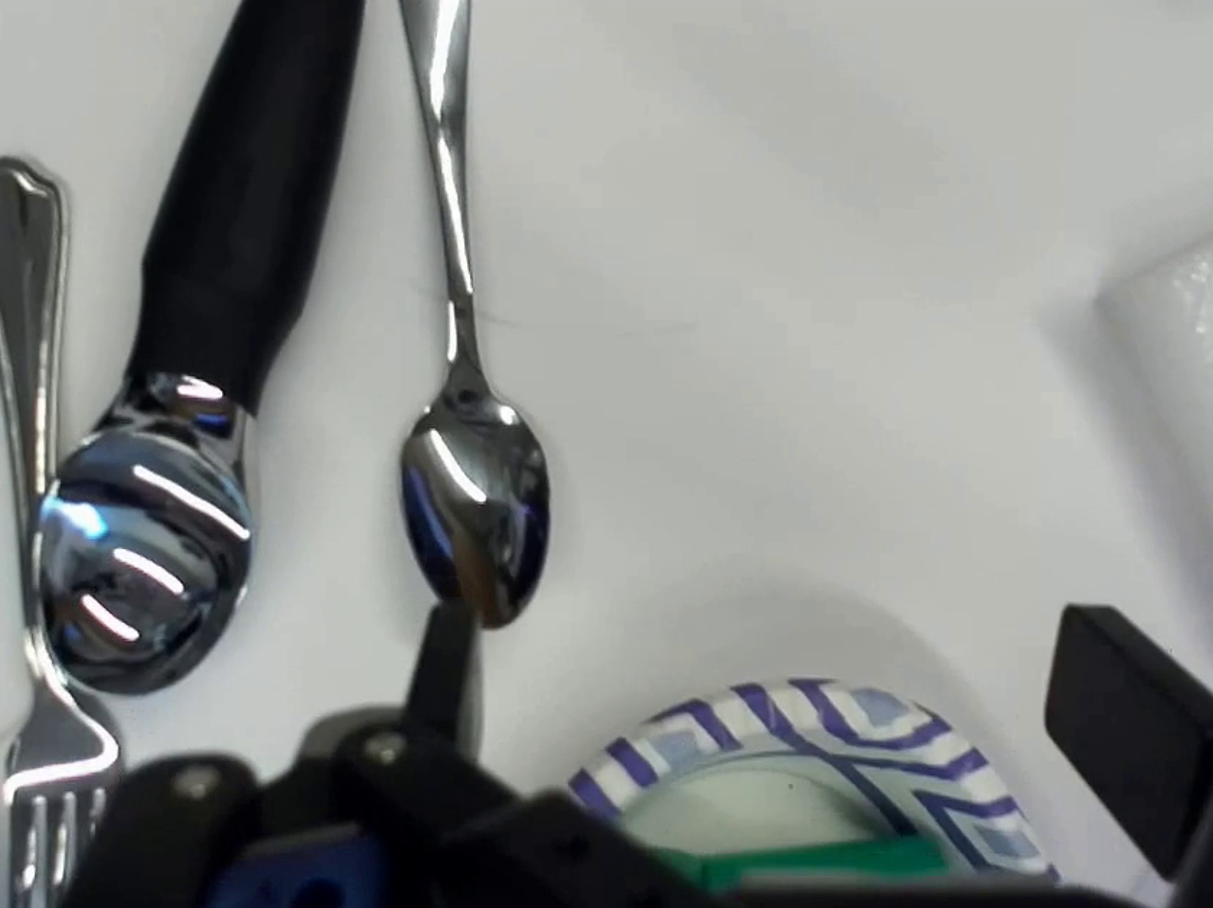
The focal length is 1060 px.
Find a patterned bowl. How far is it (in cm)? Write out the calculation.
Pixel: (804, 761)
Edge pixels: (601, 754), (1004, 784)
Size in pixels = √((1004 − 601)² + (784 − 754)²) = 404 px
Real size ≈ 10.1 cm
Depth = focal length × real size / size in pixels = 1060 × 10.1 / 404 = 26.5 cm
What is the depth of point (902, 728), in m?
0.251
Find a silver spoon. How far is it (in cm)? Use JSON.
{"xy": [476, 480], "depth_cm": 25.6}
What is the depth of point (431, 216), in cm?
26.8
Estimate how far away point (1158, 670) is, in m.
0.135
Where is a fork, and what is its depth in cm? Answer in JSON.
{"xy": [67, 766], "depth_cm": 23.5}
